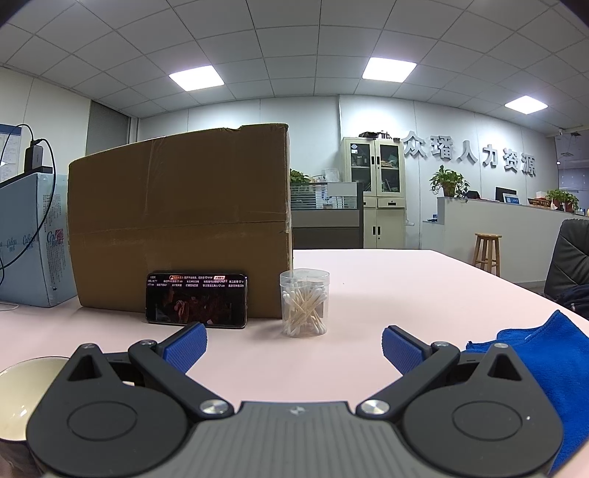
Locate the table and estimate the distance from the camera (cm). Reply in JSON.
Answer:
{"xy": [387, 287], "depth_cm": 55.4}

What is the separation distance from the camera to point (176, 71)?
2.281m

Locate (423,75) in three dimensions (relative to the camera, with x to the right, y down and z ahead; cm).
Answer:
(143.7, -207.6, 230.8)

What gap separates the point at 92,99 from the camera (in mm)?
2403

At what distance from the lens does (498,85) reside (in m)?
2.033

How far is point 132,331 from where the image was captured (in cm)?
34.8

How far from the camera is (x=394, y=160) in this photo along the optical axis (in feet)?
10.478

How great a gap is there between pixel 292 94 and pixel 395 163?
1653 millimetres

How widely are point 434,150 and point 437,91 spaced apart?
0.885 metres

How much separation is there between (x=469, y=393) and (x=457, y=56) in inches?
118.68

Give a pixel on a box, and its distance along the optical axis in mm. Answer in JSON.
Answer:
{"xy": [180, 228], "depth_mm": 395}

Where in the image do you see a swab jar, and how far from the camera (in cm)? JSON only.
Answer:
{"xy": [304, 302], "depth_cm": 36.0}

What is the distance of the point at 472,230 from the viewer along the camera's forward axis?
2159 mm

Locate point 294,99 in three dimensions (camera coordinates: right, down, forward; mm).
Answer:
(-15, -2204, 3313)

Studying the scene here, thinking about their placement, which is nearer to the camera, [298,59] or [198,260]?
[198,260]

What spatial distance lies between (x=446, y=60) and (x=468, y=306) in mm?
2800

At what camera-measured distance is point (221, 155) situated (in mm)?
372

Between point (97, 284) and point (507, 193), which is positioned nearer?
point (97, 284)

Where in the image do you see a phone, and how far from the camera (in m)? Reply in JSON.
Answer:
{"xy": [196, 300], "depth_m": 0.387}

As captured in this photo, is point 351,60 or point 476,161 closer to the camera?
point 351,60

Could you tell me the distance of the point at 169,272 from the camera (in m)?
0.406
